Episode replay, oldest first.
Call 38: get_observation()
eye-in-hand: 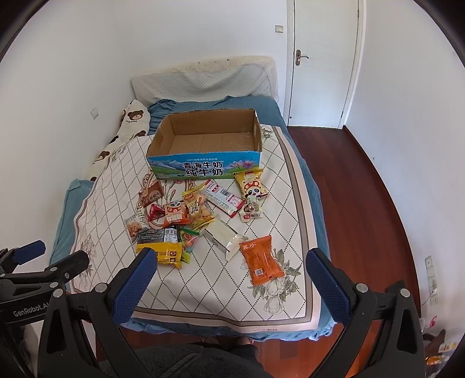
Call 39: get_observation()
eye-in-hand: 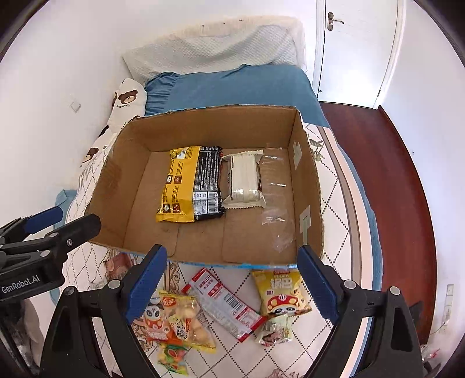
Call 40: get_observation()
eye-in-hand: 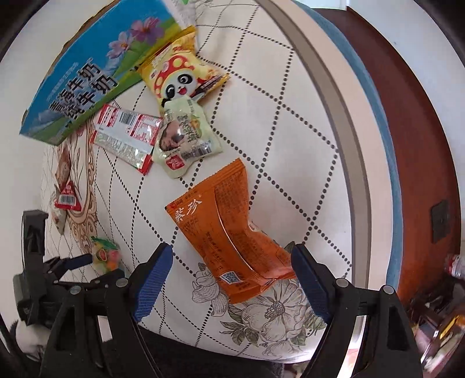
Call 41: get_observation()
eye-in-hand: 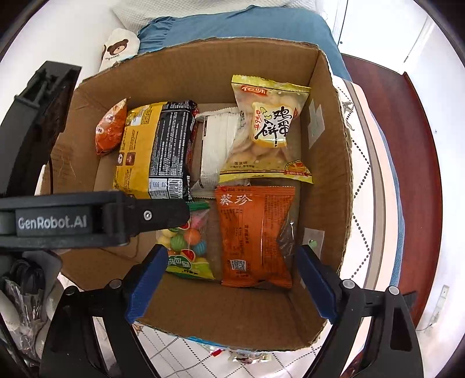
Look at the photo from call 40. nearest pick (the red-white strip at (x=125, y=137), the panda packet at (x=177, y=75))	the panda packet
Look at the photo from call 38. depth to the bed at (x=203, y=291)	0.391 meters
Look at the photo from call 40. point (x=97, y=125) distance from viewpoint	0.202 meters
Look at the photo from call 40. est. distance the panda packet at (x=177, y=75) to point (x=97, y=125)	0.168 meters
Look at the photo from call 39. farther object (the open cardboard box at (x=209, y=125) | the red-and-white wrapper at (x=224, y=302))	the open cardboard box
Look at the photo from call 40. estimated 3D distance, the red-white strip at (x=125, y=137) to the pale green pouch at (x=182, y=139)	0.089 meters
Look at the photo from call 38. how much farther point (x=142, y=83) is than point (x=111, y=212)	0.986 meters
